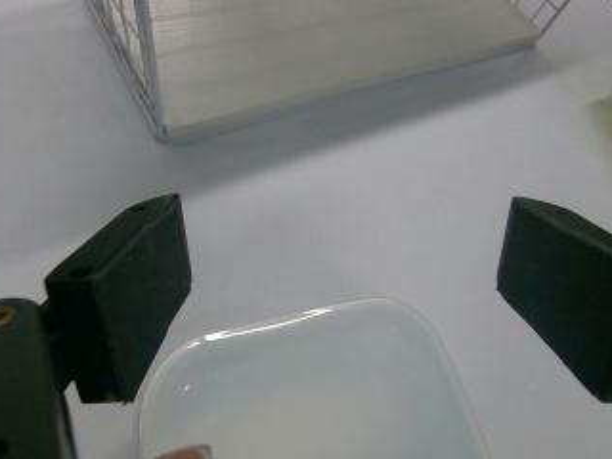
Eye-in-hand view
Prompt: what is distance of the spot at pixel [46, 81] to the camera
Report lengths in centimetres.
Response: Close to 28 centimetres.

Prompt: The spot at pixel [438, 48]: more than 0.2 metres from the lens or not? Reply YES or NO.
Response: YES.

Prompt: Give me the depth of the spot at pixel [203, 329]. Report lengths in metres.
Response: The spot at pixel [203, 329] sits about 0.22 metres away.

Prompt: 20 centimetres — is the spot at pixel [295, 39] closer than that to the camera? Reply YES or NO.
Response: NO.

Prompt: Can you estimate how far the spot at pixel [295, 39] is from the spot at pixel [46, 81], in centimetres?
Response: 18 centimetres

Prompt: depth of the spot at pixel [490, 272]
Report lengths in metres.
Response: I'd say 0.28 metres.

